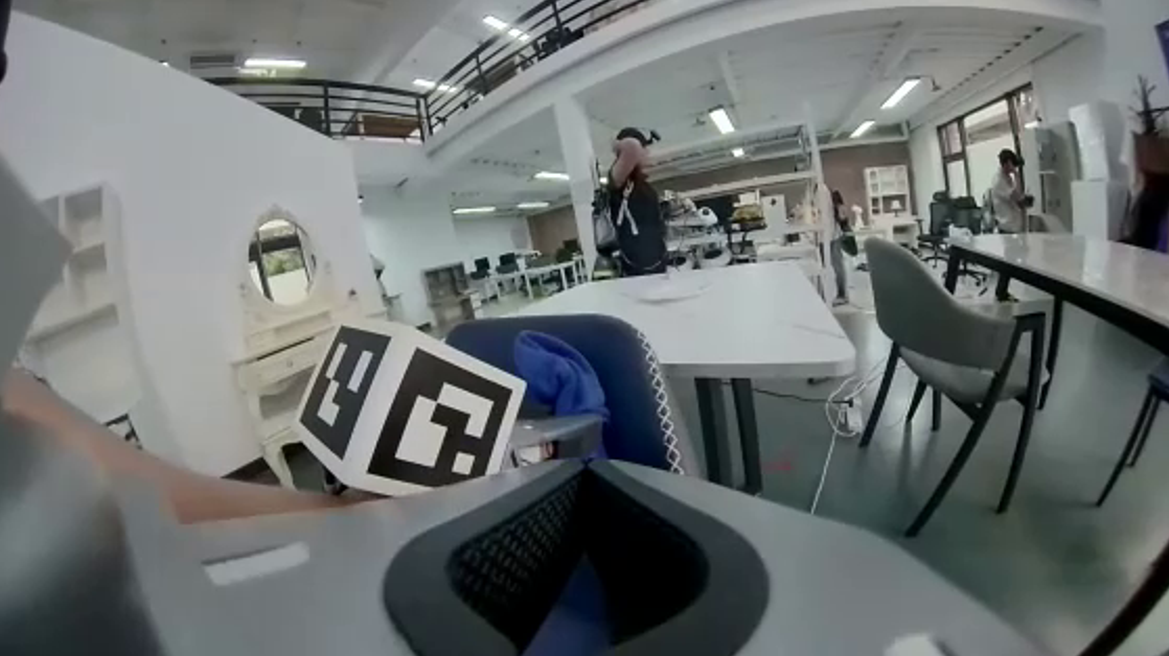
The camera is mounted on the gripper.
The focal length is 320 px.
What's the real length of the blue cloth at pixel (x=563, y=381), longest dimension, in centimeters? Approximately 9.9 cm.
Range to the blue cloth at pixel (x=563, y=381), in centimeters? Approximately 25.9 cm.
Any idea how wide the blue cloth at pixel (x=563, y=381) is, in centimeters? Approximately 5.3 cm.
